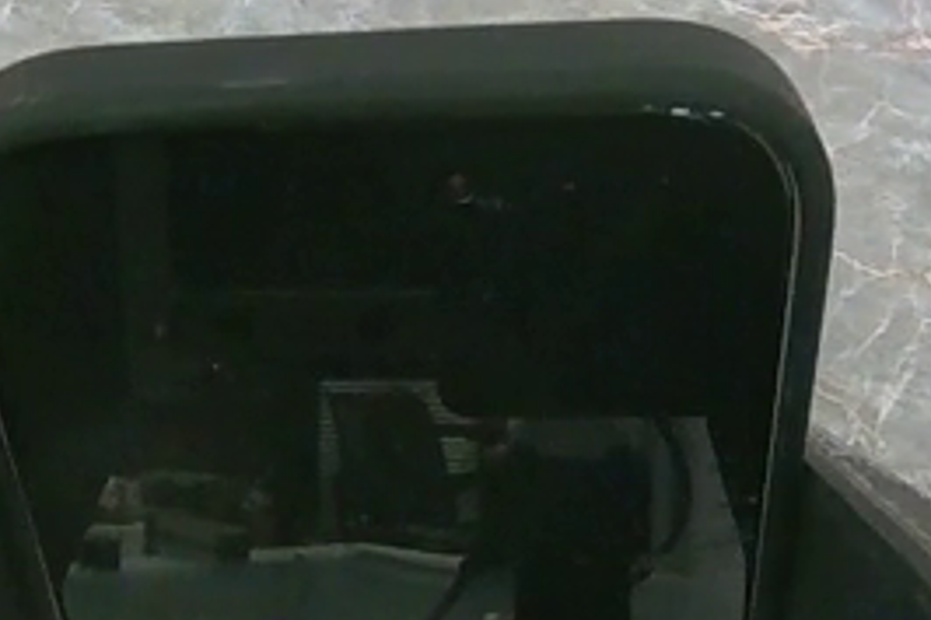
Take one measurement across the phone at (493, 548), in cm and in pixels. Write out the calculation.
Physical size ≈ 7.4 cm
Edges: (8, 548), (792, 548)
Size in pixels = 792 − 8 = 784 px
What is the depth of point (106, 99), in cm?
10.5
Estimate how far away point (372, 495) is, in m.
0.125
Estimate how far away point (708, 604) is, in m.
0.132
